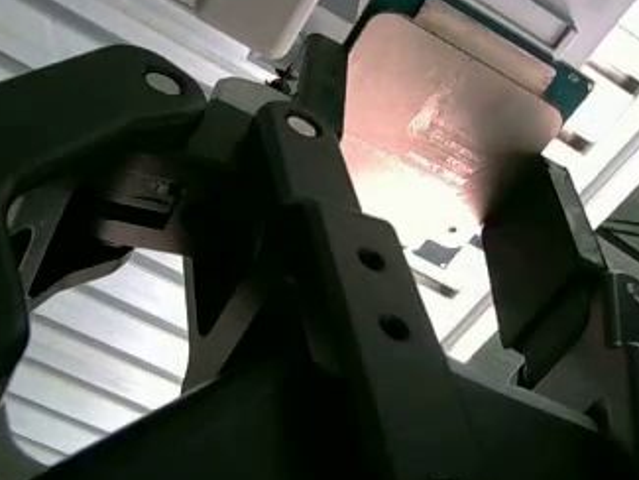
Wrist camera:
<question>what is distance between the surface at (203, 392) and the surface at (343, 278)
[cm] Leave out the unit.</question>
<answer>1.8</answer>
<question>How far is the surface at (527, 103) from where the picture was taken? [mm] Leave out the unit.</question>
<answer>139</answer>
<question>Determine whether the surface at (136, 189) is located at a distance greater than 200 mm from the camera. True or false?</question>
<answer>False.</answer>
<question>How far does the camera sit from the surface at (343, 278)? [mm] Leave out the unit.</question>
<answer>81</answer>
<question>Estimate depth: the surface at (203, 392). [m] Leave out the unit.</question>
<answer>0.075</answer>
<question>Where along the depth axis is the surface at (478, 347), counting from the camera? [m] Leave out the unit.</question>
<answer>0.477</answer>
